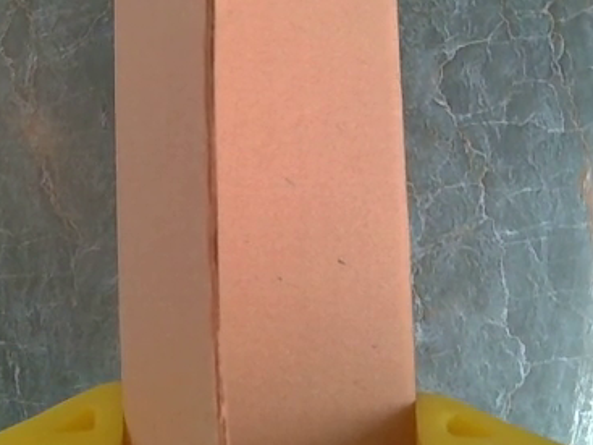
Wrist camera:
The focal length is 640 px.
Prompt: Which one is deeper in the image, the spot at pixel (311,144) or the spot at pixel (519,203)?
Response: The spot at pixel (519,203), it's more distant.

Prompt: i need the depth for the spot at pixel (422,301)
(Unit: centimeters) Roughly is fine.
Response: It's 19 centimeters away.

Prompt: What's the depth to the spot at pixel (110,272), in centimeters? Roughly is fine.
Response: The depth is 19 centimeters.

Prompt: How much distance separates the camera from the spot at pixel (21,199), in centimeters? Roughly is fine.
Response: Approximately 19 centimeters.

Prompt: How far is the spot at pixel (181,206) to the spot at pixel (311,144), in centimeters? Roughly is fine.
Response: They're about 2 centimeters apart.

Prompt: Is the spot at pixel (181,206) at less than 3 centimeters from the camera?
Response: Nope

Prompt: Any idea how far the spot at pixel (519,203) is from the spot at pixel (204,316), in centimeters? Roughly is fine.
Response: Around 15 centimeters, point to point.

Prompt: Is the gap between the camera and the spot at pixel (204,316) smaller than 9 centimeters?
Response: Yep

